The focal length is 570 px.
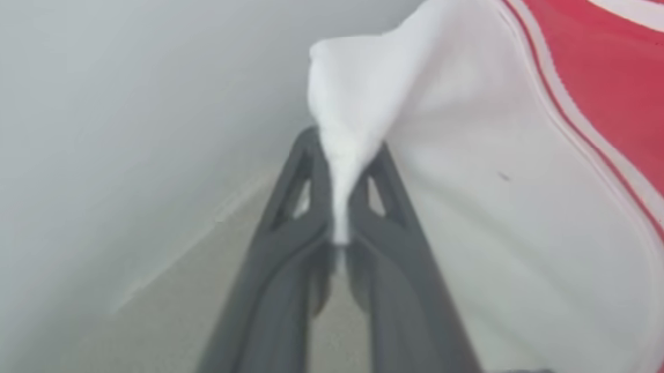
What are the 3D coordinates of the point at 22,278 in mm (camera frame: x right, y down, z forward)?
(-312, 92, 602)

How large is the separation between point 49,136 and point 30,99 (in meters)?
0.041

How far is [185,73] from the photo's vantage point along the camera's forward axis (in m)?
0.539

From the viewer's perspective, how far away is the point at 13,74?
1.526 feet

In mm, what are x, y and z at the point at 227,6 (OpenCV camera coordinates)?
(-97, -168, 514)

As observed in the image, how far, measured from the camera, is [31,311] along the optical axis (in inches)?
24.93

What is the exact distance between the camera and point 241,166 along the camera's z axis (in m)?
0.646

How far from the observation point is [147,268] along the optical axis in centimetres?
67.3

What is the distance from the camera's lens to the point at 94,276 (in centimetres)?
64.4

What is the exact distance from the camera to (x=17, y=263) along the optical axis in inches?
23.08

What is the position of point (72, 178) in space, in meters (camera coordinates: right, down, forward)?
(-0.247, -0.009, 0.554)

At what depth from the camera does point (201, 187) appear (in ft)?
2.091

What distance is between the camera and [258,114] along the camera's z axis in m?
0.610

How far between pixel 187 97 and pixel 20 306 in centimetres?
28.8
